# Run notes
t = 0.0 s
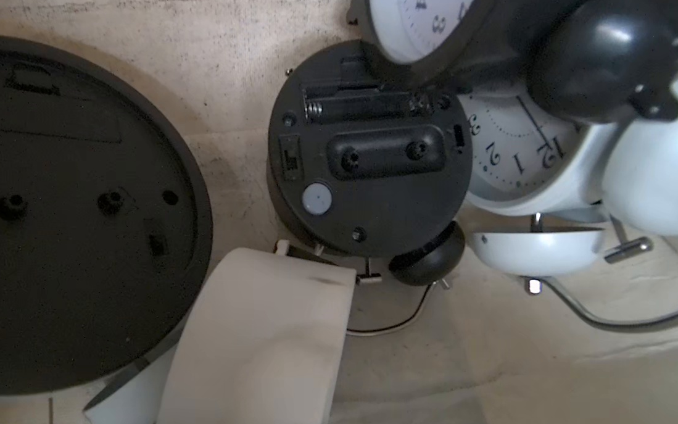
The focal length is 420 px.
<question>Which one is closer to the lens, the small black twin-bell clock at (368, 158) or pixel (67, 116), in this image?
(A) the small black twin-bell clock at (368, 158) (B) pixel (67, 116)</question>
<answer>B</answer>
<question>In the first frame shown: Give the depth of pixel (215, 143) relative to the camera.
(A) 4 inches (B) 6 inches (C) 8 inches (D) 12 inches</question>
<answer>C</answer>
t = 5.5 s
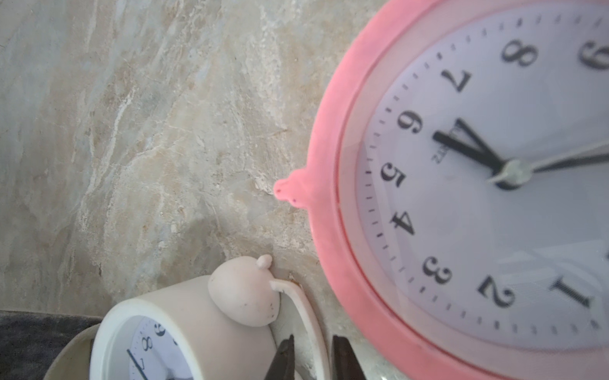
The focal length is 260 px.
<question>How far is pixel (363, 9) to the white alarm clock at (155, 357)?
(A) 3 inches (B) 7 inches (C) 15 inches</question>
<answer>B</answer>
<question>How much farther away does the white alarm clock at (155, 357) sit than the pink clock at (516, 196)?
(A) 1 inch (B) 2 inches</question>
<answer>B</answer>
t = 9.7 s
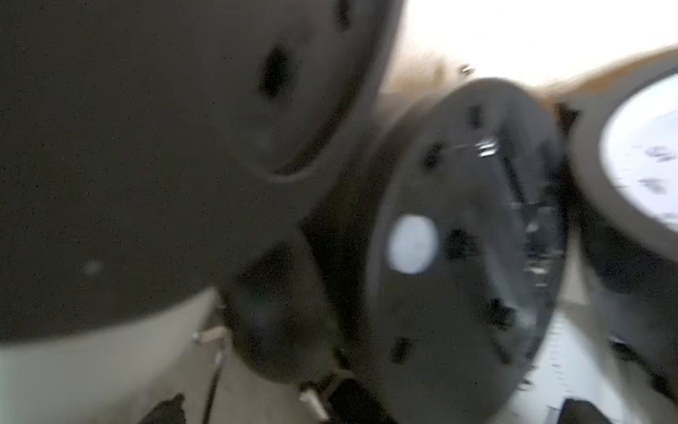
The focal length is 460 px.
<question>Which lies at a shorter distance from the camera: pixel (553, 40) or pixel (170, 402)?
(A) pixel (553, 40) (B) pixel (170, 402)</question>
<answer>B</answer>
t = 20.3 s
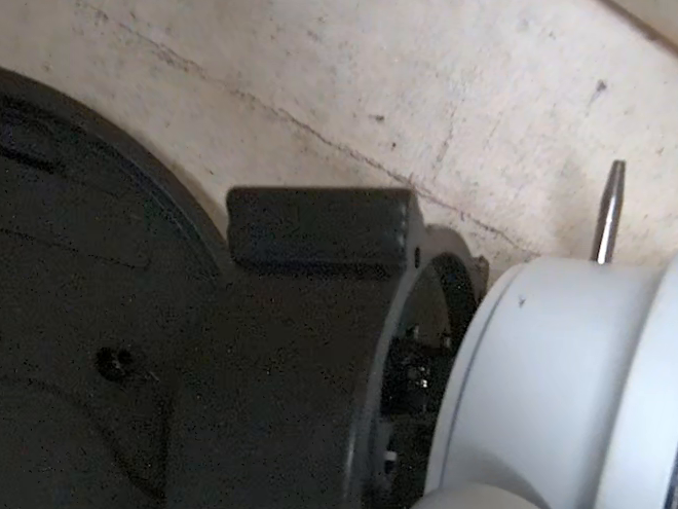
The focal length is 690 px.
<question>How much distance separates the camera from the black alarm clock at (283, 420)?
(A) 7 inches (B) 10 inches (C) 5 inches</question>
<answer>C</answer>
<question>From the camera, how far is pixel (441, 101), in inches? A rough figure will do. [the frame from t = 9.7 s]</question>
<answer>4 inches.</answer>
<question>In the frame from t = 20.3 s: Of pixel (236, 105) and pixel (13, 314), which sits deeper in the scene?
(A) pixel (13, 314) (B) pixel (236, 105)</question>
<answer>B</answer>
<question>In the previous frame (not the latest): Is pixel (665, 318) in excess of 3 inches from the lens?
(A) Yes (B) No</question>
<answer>A</answer>
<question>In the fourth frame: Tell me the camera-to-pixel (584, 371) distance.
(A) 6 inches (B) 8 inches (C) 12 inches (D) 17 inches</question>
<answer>A</answer>
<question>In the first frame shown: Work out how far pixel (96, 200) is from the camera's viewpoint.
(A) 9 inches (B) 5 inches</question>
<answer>B</answer>
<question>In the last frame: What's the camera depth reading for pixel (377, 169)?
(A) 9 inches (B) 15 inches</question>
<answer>A</answer>
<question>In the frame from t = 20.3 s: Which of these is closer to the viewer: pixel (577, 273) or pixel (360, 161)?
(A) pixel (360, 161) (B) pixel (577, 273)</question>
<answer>B</answer>
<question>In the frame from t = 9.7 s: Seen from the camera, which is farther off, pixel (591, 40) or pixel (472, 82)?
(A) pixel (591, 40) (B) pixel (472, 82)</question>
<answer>A</answer>
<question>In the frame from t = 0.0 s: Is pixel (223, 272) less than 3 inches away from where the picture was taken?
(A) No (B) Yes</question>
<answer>A</answer>
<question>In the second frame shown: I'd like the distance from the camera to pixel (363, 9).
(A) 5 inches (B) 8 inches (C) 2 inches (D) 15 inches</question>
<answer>A</answer>
